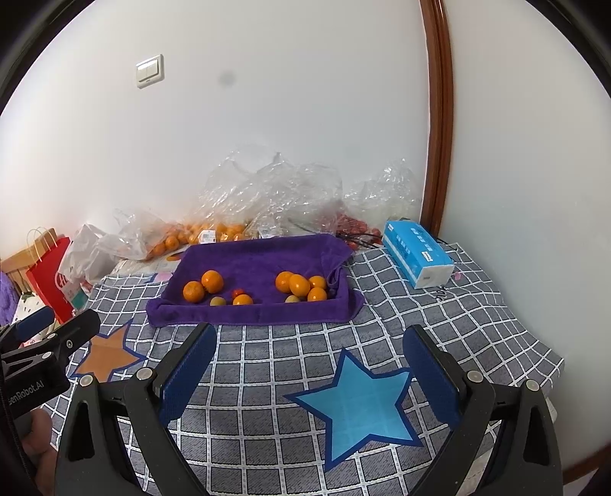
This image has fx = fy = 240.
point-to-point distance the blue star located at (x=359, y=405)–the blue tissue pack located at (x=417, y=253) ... 27.9 cm
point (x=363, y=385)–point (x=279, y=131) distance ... 57.7 cm
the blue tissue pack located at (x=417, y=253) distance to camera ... 39.7 cm
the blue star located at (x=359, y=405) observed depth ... 24.3 cm
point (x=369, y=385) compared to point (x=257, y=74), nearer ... Point (x=369, y=385)
